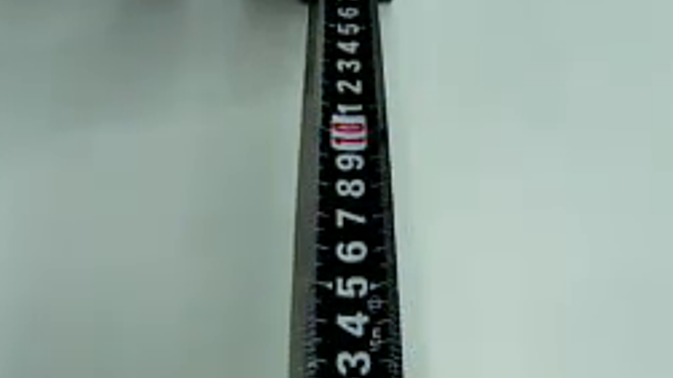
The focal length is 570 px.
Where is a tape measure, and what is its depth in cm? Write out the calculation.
Location: (347, 261)
Edge pixels: (299, 235), (393, 231)
Size in the image = √((393 − 299)² + (235 − 231)²) = 94 px
Real size ≈ 2.3 cm
Distance = focal length × real size ÷ size in the image = 570 × 2.3 ÷ 94 = 13.9 cm
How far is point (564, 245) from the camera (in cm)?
16.4
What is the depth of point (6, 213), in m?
0.169
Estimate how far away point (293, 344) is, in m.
0.140
